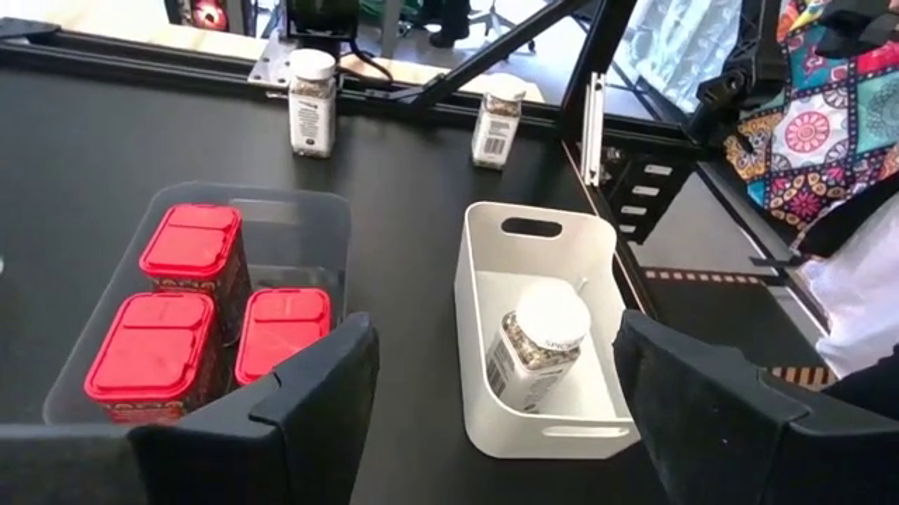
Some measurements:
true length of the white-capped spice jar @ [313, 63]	4.5 in
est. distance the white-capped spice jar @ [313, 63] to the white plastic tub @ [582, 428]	16.3 in
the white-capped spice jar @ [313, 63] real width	1.8 in
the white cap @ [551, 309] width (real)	1.9 in
